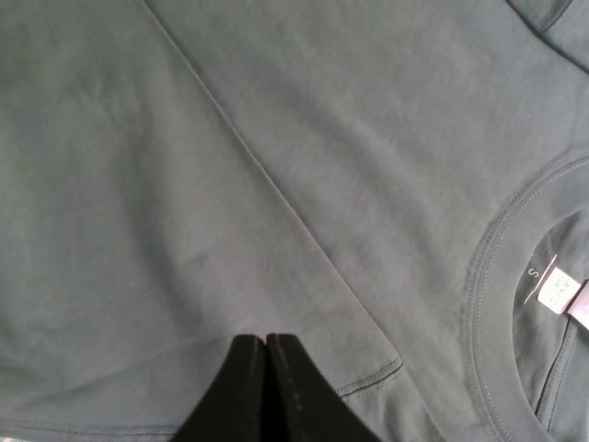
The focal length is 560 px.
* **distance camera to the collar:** 29 centimeters
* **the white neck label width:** 2 centimeters
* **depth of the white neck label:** 29 centimeters
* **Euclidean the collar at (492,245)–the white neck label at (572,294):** 5 centimeters
